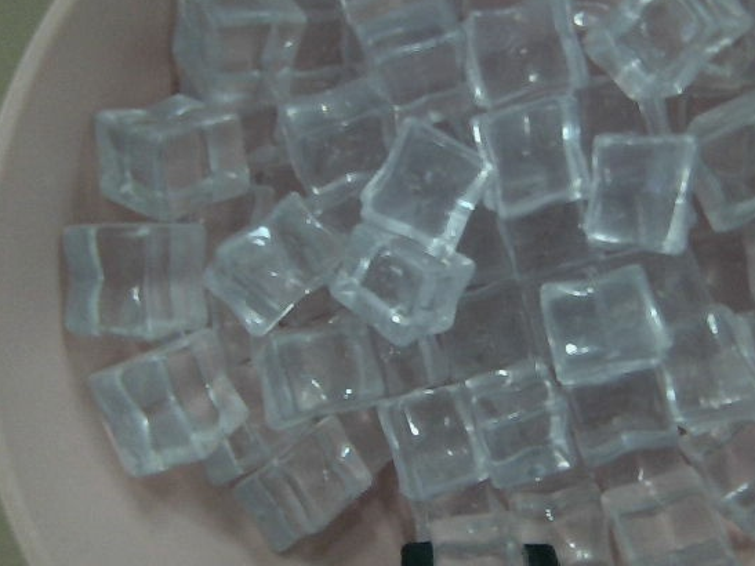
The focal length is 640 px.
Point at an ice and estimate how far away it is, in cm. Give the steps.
Position in the image: (134, 272)
Edges: (133, 223), (135, 338)
Apparent size = √((135 - 133)² + (338 - 223)²) = 115 px
Physical size ≈ 2.4 cm
Depth = focal length × physical size / apparent size = 640 × 2.4 / 115 = 13.4 cm
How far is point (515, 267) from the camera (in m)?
0.156
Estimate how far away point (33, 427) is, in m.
0.118
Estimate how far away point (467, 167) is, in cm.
14.5
